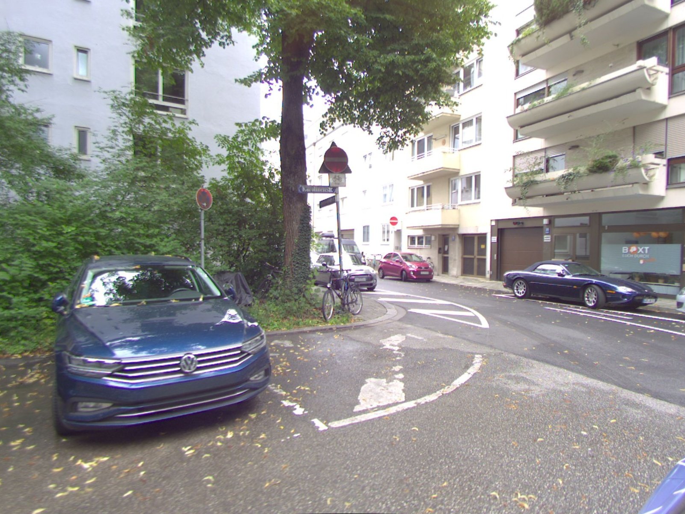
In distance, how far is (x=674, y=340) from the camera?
23.4 ft

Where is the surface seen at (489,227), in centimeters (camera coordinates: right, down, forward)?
(721, -139, 2056)

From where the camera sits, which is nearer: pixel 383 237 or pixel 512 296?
pixel 512 296

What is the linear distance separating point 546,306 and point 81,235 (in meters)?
10.6

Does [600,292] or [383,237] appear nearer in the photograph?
[600,292]

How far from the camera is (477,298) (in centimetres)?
1316

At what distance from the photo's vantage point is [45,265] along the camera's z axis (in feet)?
25.6

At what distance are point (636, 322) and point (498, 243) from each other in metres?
11.5

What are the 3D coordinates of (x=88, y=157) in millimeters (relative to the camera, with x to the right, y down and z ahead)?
(-8802, -3325, 14908)

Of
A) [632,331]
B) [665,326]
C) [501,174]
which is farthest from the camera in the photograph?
[501,174]

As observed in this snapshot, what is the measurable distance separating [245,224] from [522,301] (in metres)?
8.49

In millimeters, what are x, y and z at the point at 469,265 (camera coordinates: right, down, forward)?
(6735, 456, 22415)

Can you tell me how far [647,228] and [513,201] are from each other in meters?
5.90

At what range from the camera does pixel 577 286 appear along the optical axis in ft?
39.6

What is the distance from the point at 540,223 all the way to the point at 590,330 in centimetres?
1087

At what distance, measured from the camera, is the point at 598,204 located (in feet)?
50.5

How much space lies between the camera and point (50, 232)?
289 inches

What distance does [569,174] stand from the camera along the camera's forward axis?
1424 centimetres

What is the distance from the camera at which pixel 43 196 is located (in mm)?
8760

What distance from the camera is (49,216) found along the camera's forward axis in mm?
7393

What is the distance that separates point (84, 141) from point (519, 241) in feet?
58.2

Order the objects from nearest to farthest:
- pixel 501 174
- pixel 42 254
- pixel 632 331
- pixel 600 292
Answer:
1. pixel 42 254
2. pixel 632 331
3. pixel 600 292
4. pixel 501 174

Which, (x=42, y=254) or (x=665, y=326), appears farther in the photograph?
(x=665, y=326)
